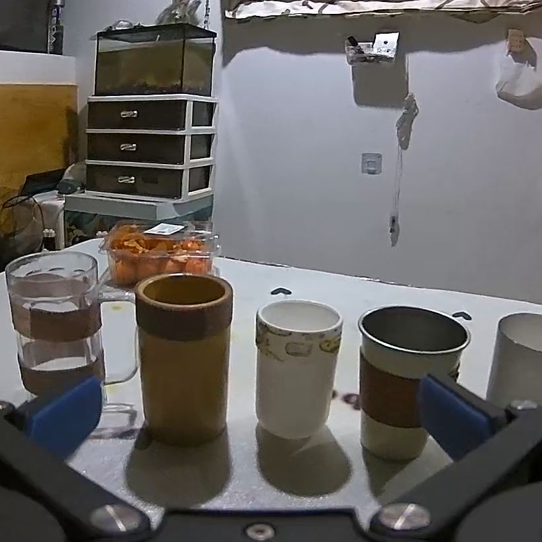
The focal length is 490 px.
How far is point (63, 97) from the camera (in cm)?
153.5
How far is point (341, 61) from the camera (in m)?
1.265
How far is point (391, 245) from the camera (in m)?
1.345
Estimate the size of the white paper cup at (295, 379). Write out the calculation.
True span: about 11.1 cm
Edges: (292, 439), (301, 300)
Span in pixels = sqrt((301 - 292)^2 + (439 - 300)^2) = 139 px
